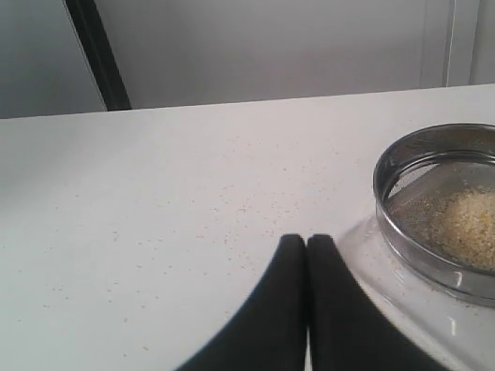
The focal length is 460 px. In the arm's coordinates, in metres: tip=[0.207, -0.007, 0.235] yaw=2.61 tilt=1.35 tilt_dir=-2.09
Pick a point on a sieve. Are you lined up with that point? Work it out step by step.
Sieve: at (487, 287)
Spot straight below the gripper: below the picture
Gap right in the picture ≈ 0.138 m
Gap up in the picture ≈ 0.162 m
Picture right, in the arm's axes = (cos(yaw), sin(yaw)) = (cos(2.61), sin(2.61)) = (-0.862, 0.507)
Picture up, in the arm's axes = (-sin(yaw), cos(yaw)) = (-0.507, -0.862)
Move = gap right · picture right + gap up · picture up = 0.138 · (-0.862, 0.507) + 0.162 · (-0.507, -0.862) = (-0.201, -0.070) m
Goal = tip + move = (0.207, -0.007) + (-0.201, -0.070) = (0.006, -0.077) m
Distance to move = √((-0.201)² + (-0.070)²) = 0.213 m
Lined up (within 0.02 m)? 0.213 ≥ 0.02, so no
